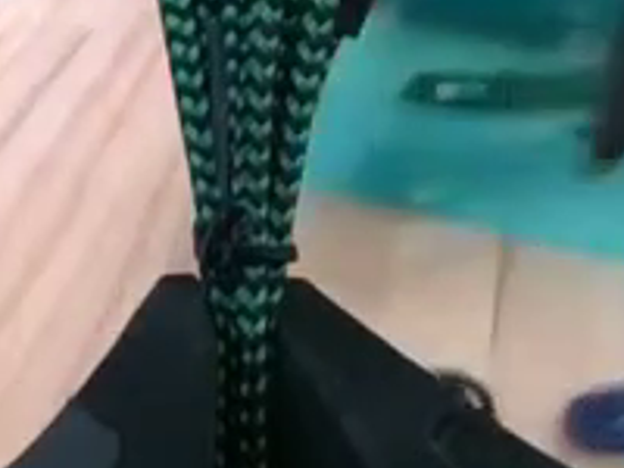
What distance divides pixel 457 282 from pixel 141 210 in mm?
152

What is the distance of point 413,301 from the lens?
1.537 ft

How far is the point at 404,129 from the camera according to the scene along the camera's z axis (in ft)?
1.552

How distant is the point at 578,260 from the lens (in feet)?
1.646

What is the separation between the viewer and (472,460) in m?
0.071

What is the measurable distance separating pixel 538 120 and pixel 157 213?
8.75 inches

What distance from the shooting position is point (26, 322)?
429 mm

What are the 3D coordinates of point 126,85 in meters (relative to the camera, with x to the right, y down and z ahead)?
(-0.107, -0.084, 0.564)

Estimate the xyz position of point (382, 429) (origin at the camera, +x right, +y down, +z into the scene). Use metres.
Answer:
(0.005, 0.014, 0.074)

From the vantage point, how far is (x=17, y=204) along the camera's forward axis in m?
0.481

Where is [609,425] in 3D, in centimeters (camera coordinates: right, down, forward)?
(11.1, 7.3, 41.7)

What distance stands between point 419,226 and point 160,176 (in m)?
0.130

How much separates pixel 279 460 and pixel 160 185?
422 millimetres

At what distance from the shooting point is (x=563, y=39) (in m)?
0.624

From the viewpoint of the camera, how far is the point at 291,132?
0.338 feet

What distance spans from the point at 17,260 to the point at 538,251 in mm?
245

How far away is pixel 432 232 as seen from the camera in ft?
1.653
